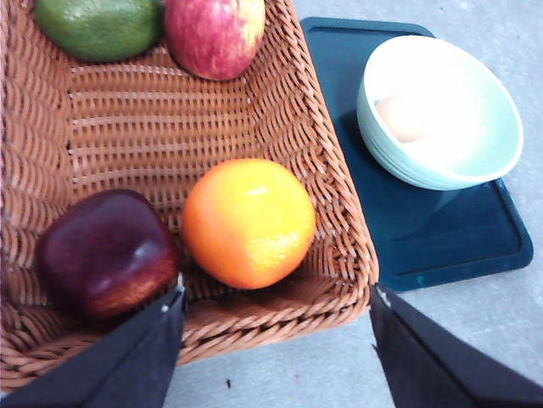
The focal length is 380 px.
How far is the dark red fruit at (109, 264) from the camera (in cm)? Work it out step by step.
Real span: about 5.7 cm
Edges: (69, 208), (137, 304)
Apparent span = sqrt((137 - 69)^2 + (304 - 208)^2) = 118 px
Distance = focal length * real span / apparent span = 380 * 5.7 / 118 = 18.4 cm
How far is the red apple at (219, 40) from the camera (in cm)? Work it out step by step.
Real span: about 6.7 cm
Edges: (167, 40), (261, 40)
Apparent span = 261 - 167 = 94 px
Distance = focal length * real span / apparent span = 380 * 6.7 / 94 = 27.1 cm
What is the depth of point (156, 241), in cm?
19.2
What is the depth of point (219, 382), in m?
0.233
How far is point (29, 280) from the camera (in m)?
0.188
